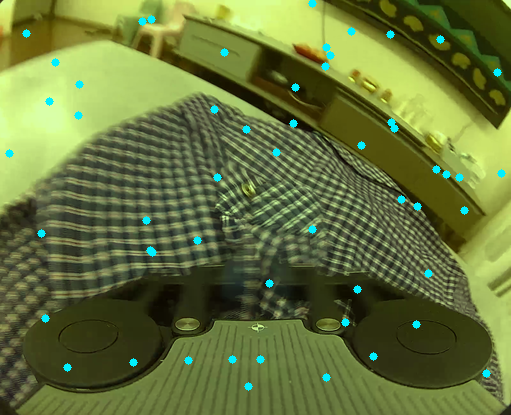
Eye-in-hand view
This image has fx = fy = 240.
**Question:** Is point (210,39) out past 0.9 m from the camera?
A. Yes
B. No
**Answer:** A. Yes

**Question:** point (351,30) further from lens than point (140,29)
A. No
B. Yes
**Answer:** A. No

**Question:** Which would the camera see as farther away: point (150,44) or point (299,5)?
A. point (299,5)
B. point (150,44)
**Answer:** B. point (150,44)

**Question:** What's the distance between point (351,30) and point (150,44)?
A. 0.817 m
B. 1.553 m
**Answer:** B. 1.553 m

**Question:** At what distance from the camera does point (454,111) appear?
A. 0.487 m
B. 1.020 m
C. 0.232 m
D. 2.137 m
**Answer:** B. 1.020 m

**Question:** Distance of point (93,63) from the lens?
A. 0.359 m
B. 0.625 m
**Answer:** A. 0.359 m

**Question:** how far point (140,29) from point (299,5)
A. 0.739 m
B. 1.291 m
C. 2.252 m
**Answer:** B. 1.291 m

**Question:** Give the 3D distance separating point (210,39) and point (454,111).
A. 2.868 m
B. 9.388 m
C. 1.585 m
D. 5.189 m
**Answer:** C. 1.585 m

